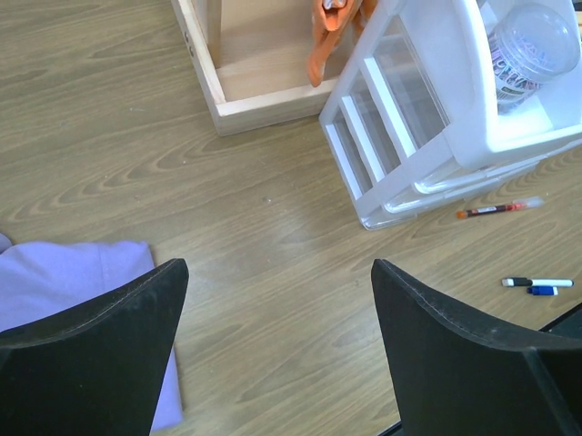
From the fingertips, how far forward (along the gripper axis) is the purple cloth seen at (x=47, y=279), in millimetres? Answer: 90mm
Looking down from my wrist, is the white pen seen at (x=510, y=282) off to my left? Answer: nope
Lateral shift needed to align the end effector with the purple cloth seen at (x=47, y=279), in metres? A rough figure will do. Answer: 0.22m to the left
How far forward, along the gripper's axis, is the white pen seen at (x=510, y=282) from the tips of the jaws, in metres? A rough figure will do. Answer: 0.16m
